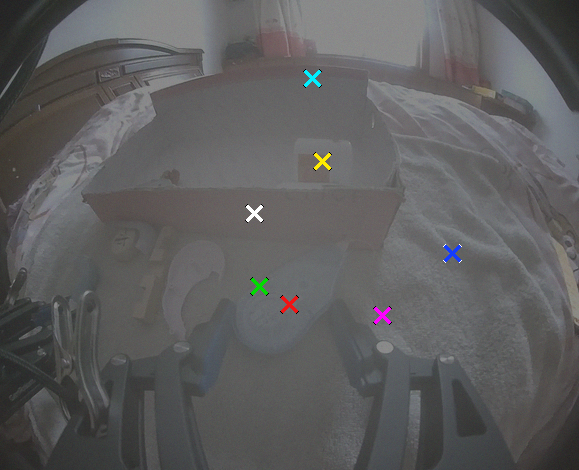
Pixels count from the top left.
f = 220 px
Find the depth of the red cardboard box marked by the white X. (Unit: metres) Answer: 0.130 meters.
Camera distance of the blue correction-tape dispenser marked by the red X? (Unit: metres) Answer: 0.108 meters.
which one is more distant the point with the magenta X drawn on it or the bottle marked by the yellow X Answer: The bottle marked by the yellow X.
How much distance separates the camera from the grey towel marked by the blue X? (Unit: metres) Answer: 0.131 meters.
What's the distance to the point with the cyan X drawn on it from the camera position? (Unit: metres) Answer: 0.180 meters.
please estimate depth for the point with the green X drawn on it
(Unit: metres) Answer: 0.116 meters.
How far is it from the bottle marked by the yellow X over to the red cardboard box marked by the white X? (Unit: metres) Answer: 0.064 meters.
